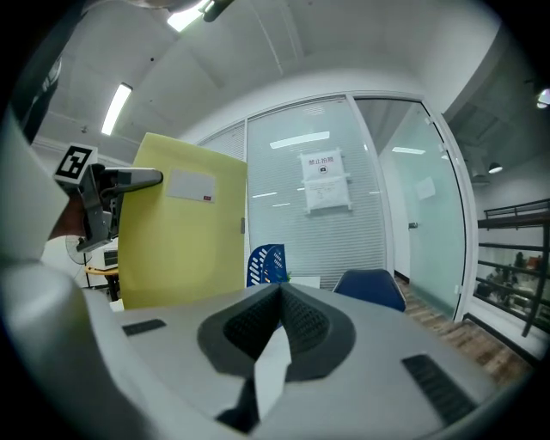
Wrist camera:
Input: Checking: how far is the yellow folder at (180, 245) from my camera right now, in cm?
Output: Roughly 18.5 centimetres
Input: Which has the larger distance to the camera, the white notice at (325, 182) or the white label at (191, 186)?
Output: The white notice
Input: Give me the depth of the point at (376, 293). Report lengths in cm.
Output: Roughly 56.3 centimetres
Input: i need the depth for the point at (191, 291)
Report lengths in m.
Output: Roughly 0.186 metres
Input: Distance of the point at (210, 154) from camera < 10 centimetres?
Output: Nope
